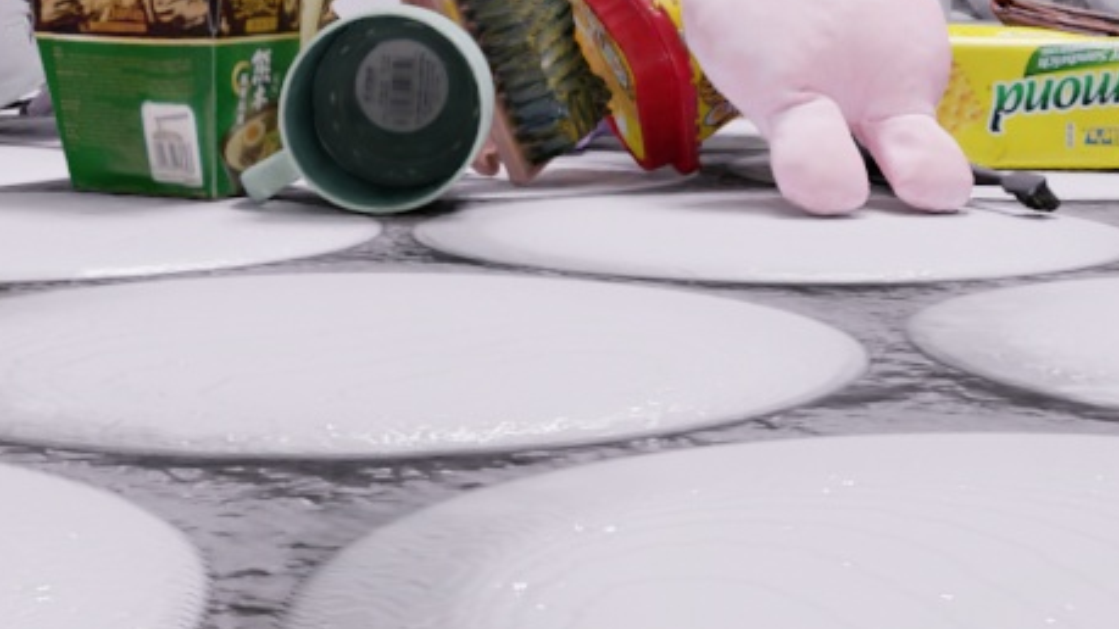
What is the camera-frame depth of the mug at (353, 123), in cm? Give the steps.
Opposite edges: (278, 108), (495, 108)
True size parallel to the image plane: about 9.1 cm
Apparent size = 495 - 278 = 217 px
Focal length: about 2240 px
Distance = focal length * true size / apparent size = 2240 * 9.1 / 217 = 93.9 cm
